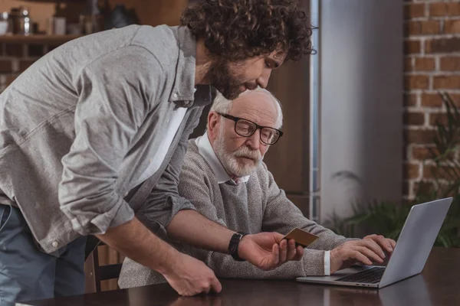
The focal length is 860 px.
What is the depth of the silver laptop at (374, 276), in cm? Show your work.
Opposite edges: (313, 282), (452, 197)
Physical span ≈ 39.8 cm
Apparent span = √((452 - 313)² + (282 - 197)²) = 163 px
Depth = focal length × physical span / apparent span = 860 × 39.8 / 163 = 210.0 cm
